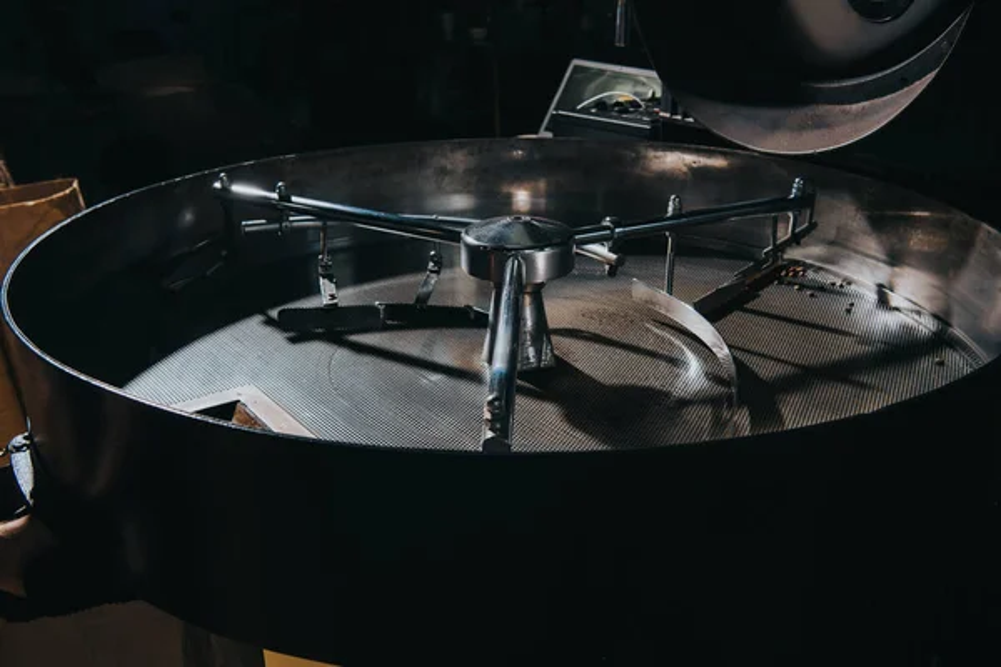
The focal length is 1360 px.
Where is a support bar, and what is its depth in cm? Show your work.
Pixel: (342, 214)
Opposite edges: (212, 187), (476, 220)
Span in the image = sqrt((476 - 212)^2 + (220 - 187)^2) = 266 px
Real span: about 33.7 cm
Distance = focal length * real span / span in the image = 1360 * 33.7 / 266 = 172.3 cm
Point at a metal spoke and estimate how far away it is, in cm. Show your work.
Pixel: (504, 359)
Opposite edges: (494, 451), (514, 255)
Span in the image = sqrt((514 - 494)^2 + (451 - 255)^2) = 197 px
Real span: about 20.4 cm
Distance = focal length * real span / span in the image = 1360 * 20.4 / 197 = 140.8 cm
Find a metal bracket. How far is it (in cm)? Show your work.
Pixel: (326, 272)
Opposite edges: (324, 222), (329, 307)
Span in the image = sqrt((329 - 324)^2 + (307 - 222)^2) = 85 px
Real span: about 11.2 cm
Distance = focal length * real span / span in the image = 1360 * 11.2 / 85 = 179.2 cm
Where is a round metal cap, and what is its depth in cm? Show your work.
Pixel: (521, 242)
Opposite edges: (462, 247), (573, 249)
Span in the image = sqrt((573 - 462)^2 + (249 - 247)^2) = 111 px
Real span: about 12.6 cm
Distance = focal length * real span / span in the image = 1360 * 12.6 / 111 = 154.4 cm
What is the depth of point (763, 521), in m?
1.205
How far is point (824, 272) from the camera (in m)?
1.923
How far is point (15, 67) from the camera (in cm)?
237.7
